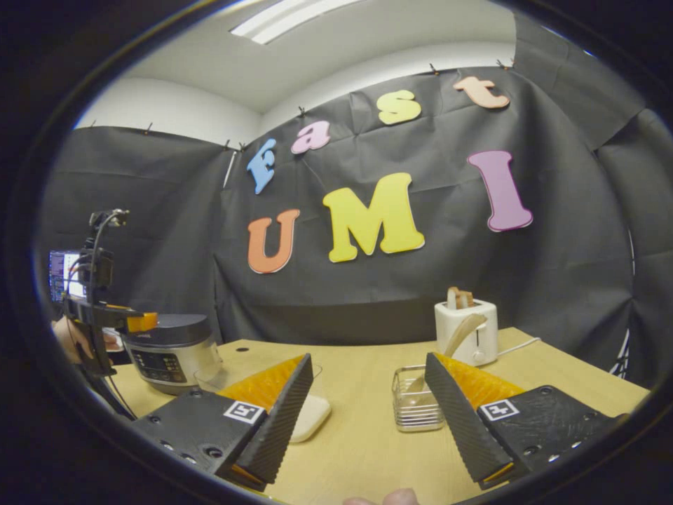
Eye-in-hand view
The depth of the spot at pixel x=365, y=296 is 30 inches.
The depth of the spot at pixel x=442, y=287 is 26 inches.
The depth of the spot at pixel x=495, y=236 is 23 inches.
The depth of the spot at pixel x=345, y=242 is 34 inches.
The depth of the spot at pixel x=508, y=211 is 22 inches.
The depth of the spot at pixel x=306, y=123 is 45 inches.
